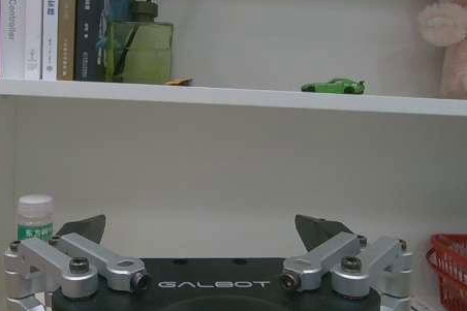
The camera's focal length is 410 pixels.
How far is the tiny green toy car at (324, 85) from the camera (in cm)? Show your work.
True size ≈ 7.8 cm
Edge pixels: (303, 84), (364, 87)
Size in the image = sqrt((364 - 303)^2 + (87 - 84)^2) = 61 px
Depth = focal length * true size / size in the image = 410 * 7.8 / 61 = 52.4 cm
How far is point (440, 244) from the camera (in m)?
0.666
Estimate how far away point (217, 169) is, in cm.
70.2
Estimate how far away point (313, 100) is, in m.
0.443
